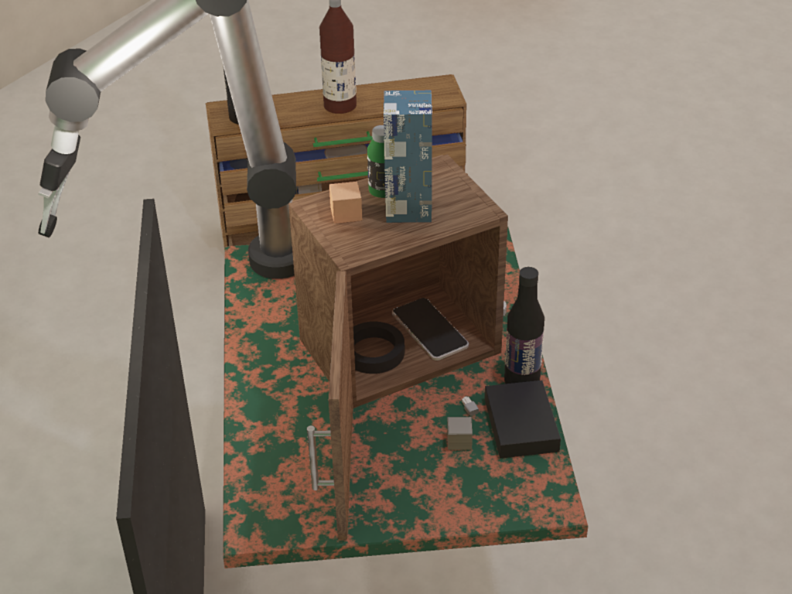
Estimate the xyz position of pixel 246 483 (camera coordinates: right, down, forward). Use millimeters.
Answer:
(-232, 289, 2047)

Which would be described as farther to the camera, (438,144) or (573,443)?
(438,144)

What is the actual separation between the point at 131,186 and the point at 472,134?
41.91 inches

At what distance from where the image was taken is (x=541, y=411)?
6.934ft

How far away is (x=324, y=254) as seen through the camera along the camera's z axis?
2.027m

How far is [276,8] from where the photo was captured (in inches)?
189.45

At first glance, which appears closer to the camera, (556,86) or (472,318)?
(472,318)

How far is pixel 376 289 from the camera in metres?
2.316

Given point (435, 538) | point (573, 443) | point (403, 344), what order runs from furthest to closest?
point (573, 443)
point (403, 344)
point (435, 538)

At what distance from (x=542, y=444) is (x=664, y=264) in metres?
1.689

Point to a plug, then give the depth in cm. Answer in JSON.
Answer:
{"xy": [469, 406], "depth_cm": 215.0}

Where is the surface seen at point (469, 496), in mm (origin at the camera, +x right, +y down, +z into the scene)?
(113, 304, 2020)

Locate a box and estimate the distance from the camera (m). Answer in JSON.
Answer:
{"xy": [407, 155], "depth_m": 1.986}

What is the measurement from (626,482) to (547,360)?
43.9cm

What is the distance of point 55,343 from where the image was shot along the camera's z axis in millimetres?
3434

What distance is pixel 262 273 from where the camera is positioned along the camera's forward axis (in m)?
2.423

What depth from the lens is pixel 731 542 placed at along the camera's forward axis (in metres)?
2.902

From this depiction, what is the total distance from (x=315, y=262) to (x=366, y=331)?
23.0 centimetres

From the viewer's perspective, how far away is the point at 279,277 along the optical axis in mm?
2420
